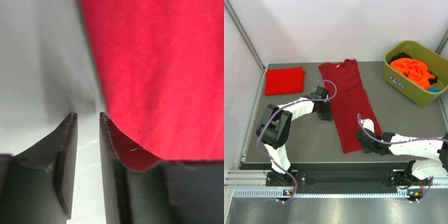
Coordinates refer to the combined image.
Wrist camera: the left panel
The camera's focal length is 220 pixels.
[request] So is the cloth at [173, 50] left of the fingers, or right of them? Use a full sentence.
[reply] From the hand's current position, the cloth at [173, 50] is to the right.
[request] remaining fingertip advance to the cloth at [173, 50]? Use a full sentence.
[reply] For the fingertips to be even with the cloth at [173, 50], the arm must advance 3.1 centimetres.
